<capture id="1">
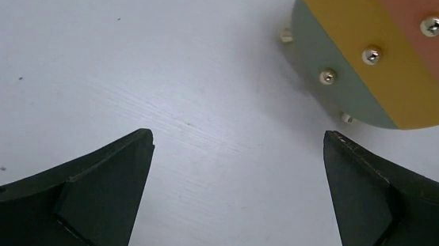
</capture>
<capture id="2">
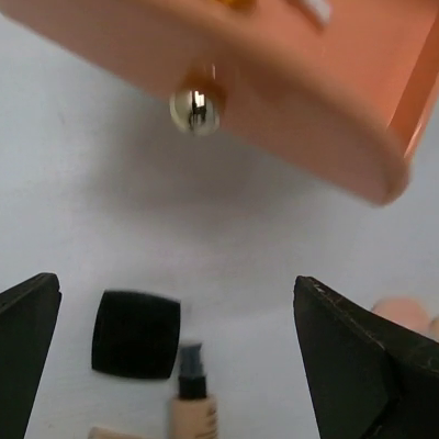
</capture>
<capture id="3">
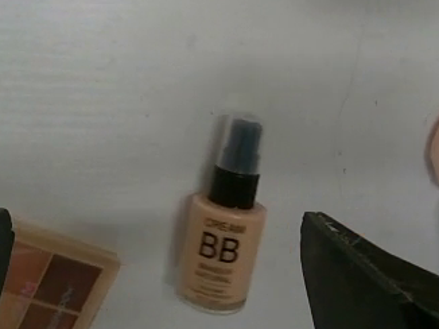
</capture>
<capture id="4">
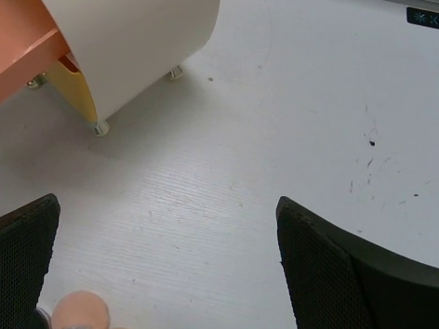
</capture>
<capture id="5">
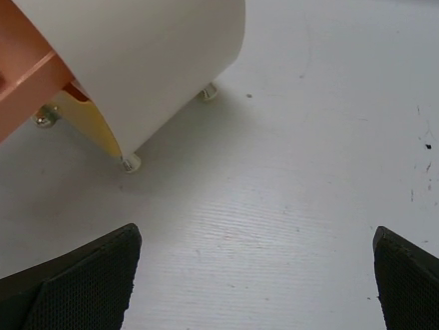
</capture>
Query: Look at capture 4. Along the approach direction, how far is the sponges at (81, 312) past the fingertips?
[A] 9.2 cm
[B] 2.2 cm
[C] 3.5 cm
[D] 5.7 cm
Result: C
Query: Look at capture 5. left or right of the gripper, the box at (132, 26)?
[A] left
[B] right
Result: A
